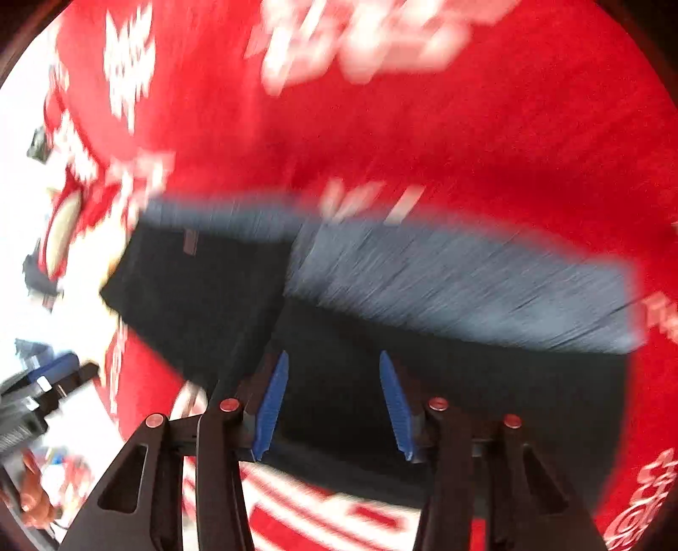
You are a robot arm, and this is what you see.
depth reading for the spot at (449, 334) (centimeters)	16.3
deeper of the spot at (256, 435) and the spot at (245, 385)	spot at (245, 385)
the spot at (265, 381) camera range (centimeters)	9.3
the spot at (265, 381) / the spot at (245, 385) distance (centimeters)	0.8
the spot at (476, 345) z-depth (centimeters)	15.4
